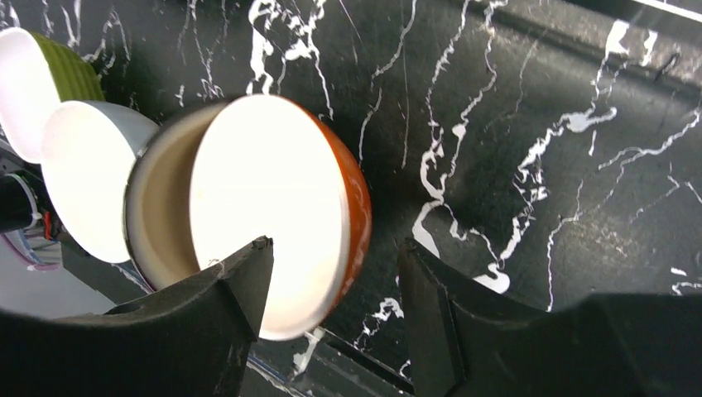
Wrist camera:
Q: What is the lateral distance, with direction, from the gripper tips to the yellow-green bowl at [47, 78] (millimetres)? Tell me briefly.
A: Around 236 mm left.
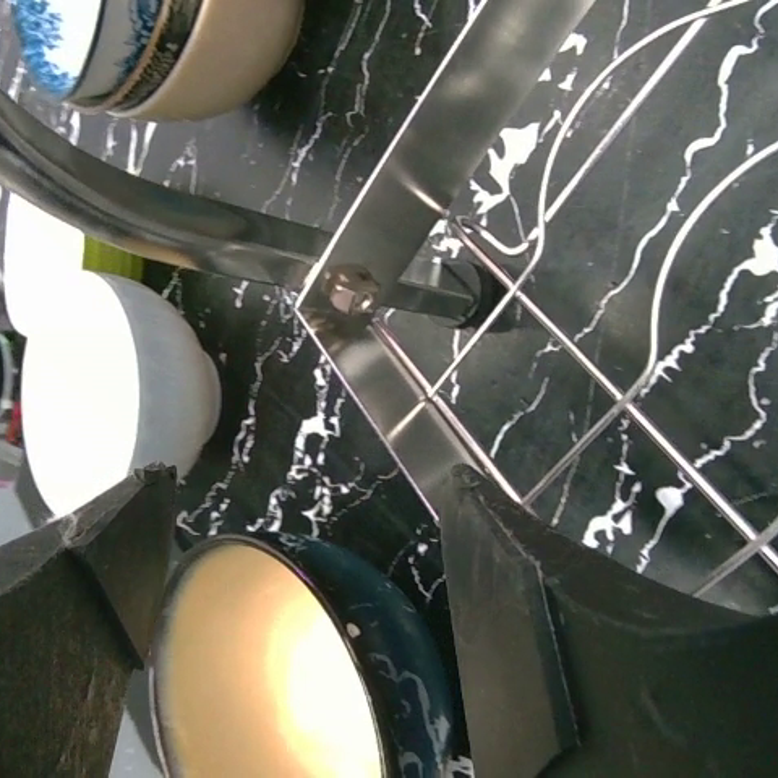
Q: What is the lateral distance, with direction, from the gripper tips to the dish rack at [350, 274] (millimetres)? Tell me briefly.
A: Around 12 mm right.
